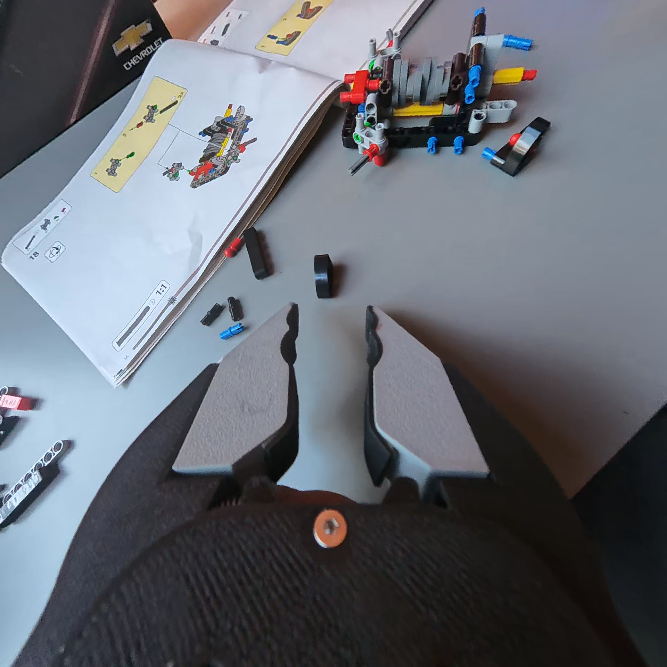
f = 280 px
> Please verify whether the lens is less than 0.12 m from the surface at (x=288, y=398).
Yes
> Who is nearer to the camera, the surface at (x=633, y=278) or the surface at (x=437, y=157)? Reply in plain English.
The surface at (x=633, y=278) is the nearer one.
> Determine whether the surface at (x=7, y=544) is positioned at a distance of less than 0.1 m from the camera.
No
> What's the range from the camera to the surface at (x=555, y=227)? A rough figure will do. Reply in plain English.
The depth is 0.15 m.
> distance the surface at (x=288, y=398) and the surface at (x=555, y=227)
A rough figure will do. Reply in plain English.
approx 0.17 m
